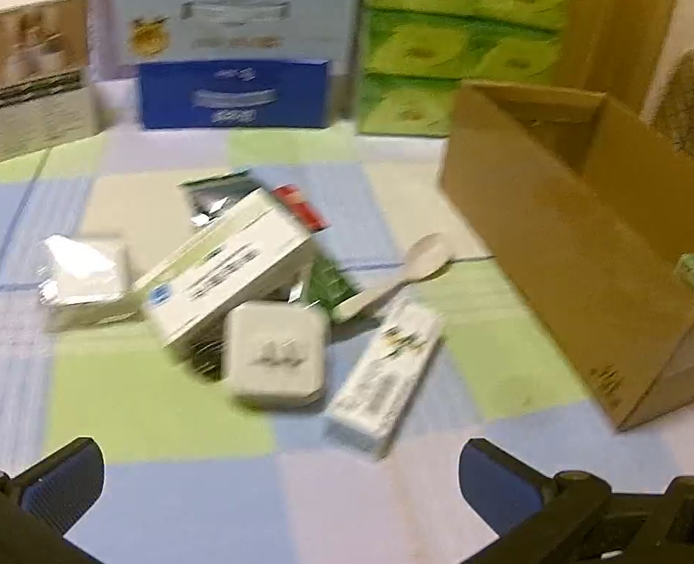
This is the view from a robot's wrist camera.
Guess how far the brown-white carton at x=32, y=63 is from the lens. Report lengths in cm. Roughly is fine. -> Depth: 49 centimeters.
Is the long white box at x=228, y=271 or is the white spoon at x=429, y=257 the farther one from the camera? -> The white spoon is further.
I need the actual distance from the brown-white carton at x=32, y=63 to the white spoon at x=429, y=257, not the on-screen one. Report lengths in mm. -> roughly 464 millimeters
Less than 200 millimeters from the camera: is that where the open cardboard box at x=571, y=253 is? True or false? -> False.
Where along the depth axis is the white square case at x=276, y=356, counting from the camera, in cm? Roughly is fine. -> 33 centimeters, roughly.
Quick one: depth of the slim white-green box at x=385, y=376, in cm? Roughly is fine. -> Its depth is about 35 centimeters.
